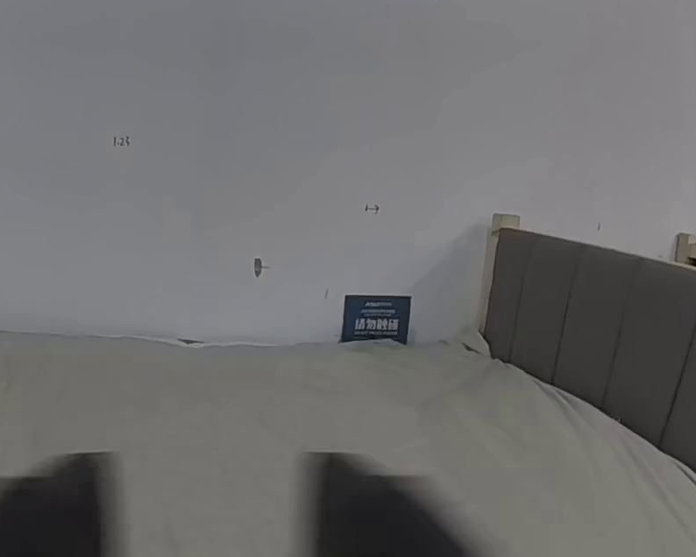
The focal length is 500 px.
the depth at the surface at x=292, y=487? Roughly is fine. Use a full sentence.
The distance between the lens and the surface at x=292, y=487 is 59 cm.
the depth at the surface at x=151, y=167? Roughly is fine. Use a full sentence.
The distance between the lens and the surface at x=151, y=167 is 106 cm.
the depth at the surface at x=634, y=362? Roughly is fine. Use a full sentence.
The distance between the lens and the surface at x=634, y=362 is 74 cm.
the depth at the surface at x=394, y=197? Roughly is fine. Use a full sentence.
The distance between the lens and the surface at x=394, y=197 is 123 cm.
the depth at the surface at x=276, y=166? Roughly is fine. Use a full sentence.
The distance between the lens and the surface at x=276, y=166 is 114 cm.
